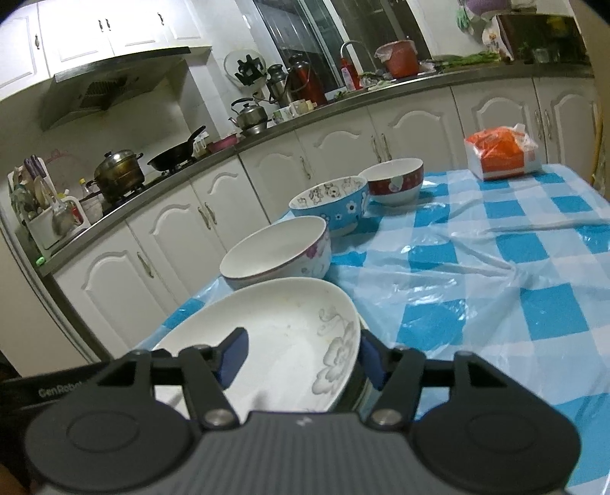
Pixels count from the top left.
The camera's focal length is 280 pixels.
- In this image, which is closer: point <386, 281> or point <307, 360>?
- point <307, 360>
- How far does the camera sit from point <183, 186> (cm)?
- roughly 115.4 centimetres
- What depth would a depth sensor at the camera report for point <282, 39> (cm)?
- roughly 143.7 centimetres
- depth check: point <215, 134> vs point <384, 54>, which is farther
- point <215, 134>
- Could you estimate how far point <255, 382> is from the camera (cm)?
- roughly 17.2 centimetres
